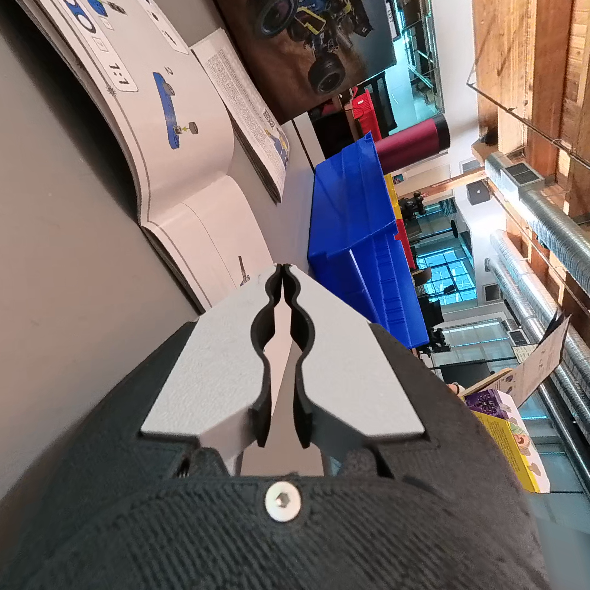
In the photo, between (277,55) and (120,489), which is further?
(277,55)

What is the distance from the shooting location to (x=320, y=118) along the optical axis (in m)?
1.774

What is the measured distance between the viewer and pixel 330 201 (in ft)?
1.345

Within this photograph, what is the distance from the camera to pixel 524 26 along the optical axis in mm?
4728

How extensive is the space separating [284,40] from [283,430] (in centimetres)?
35.6

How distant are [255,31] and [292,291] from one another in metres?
0.311

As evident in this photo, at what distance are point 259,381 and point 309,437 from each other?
0.020m

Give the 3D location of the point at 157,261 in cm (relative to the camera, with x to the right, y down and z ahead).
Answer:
(-6.3, -1.5, 13.4)

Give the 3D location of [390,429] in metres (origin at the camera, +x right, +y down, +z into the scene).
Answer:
(0.020, 0.029, 0.066)

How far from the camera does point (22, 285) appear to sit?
8.3cm

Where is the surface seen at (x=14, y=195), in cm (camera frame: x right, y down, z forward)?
(-8.6, -3.0, 8.7)

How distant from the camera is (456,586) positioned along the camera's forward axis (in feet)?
0.139

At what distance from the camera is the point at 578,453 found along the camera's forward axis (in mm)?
5013

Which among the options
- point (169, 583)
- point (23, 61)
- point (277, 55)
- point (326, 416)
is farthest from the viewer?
point (277, 55)

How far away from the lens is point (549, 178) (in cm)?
501.3

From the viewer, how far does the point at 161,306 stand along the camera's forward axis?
13.0cm

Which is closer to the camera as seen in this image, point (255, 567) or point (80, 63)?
point (255, 567)

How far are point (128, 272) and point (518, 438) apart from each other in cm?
50.6

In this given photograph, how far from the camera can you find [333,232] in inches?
13.80

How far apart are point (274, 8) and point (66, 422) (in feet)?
1.195

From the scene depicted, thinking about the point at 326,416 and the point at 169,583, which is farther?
the point at 326,416

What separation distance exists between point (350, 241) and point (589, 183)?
5589mm

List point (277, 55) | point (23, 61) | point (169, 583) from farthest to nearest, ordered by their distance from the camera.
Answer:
point (277, 55) > point (23, 61) > point (169, 583)
